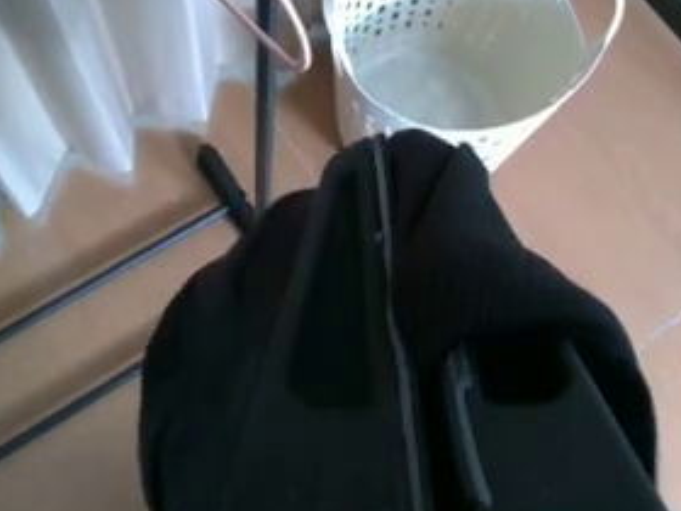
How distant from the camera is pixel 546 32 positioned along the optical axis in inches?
53.02

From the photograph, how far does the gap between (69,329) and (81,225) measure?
0.617 ft

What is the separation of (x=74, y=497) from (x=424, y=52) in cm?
100.4

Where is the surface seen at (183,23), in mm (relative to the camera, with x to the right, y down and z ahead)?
(-229, -341, 1145)

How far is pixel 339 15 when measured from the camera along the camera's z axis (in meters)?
1.26

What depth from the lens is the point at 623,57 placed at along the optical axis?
5.317 feet

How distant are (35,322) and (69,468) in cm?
24.2

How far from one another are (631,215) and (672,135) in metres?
0.21

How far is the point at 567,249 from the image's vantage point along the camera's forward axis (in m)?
1.47

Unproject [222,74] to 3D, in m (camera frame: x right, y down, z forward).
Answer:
(-0.225, -0.348, 1.505)

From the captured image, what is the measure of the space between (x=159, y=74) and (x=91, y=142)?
163 mm

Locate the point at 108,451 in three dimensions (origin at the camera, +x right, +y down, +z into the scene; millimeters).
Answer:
(-366, 307, 1279)

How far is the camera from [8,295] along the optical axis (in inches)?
52.88

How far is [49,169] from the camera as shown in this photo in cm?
134.5

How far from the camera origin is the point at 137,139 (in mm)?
1458

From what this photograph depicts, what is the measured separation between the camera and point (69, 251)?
4.524 ft

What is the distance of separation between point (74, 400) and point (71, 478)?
0.388ft

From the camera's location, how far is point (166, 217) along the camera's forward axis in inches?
55.76
